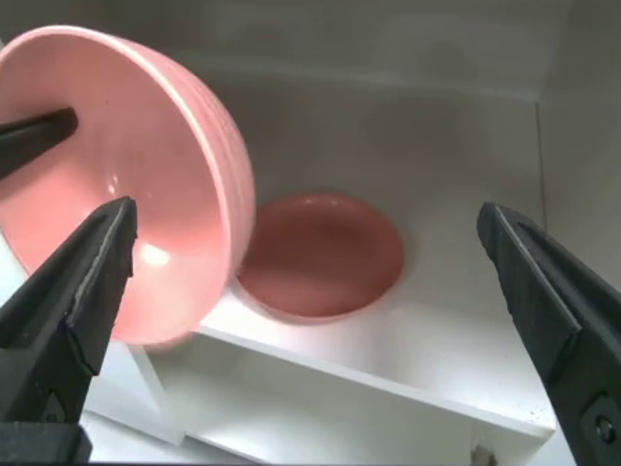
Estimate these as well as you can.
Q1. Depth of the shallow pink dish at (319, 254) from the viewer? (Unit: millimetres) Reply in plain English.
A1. The camera is 448 mm from the shallow pink dish at (319, 254).

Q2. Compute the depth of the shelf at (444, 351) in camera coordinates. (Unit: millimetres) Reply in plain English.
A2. Around 388 mm.

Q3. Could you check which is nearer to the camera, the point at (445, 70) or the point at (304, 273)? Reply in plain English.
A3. Going with the point at (304, 273).

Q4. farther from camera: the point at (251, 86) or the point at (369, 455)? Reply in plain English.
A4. The point at (251, 86) is further away.

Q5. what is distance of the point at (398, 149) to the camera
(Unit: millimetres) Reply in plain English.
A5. About 611 mm from the camera.

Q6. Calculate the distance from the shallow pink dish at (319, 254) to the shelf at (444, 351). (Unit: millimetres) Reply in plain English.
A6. Straight line: 142 mm.

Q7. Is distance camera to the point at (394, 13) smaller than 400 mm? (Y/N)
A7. N.

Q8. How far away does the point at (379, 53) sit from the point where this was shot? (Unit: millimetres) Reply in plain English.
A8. Close to 668 mm.

